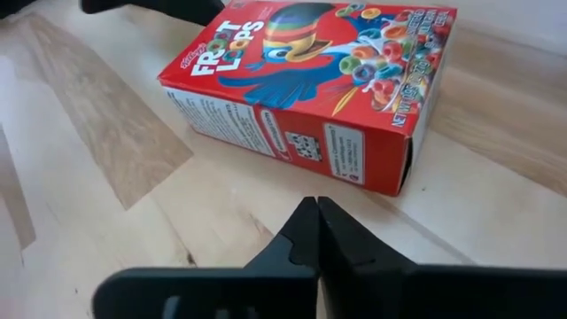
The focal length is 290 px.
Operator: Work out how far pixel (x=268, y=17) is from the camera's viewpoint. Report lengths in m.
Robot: 0.145 meters
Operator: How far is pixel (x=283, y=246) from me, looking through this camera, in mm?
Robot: 67 millimeters
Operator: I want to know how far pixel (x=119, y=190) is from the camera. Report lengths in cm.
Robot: 15.4 centimeters
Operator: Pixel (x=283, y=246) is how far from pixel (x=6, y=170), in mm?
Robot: 216 millimeters
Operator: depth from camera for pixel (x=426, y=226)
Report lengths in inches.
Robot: 4.3 inches
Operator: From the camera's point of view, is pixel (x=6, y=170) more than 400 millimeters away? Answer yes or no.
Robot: no
